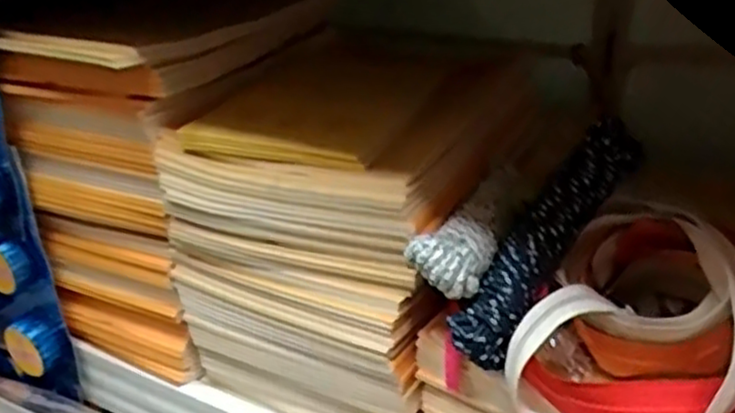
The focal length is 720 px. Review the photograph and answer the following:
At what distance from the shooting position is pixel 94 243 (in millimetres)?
563

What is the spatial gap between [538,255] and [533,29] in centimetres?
55.7

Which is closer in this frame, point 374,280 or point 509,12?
point 374,280

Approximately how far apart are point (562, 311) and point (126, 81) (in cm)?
29.9

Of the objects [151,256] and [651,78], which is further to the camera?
[651,78]

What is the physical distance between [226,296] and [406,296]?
0.498ft

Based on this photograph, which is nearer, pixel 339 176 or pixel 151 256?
pixel 339 176

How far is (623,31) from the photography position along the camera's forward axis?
0.748 metres

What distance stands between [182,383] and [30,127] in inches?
8.96

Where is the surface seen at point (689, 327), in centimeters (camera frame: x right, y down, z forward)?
(15.7, 5.9, 34.8)

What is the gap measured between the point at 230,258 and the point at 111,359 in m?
0.198

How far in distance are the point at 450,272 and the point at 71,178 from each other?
0.318m

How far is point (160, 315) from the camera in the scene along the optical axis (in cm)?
54.7

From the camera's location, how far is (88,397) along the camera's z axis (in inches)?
24.66

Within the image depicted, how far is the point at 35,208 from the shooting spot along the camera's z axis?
1.835ft

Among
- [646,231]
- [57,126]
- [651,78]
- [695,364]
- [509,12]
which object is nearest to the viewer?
[695,364]

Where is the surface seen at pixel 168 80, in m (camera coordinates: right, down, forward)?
(-0.130, -0.082, 0.469)

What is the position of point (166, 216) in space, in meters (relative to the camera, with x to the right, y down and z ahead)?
(-0.140, 0.007, 0.500)

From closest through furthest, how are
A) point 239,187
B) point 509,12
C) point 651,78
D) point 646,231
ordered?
1. point 646,231
2. point 239,187
3. point 651,78
4. point 509,12

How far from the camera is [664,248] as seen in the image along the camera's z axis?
0.401 metres

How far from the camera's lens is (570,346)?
38.6 cm

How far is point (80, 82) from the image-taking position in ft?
1.541

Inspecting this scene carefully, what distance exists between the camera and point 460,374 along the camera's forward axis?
0.421 meters
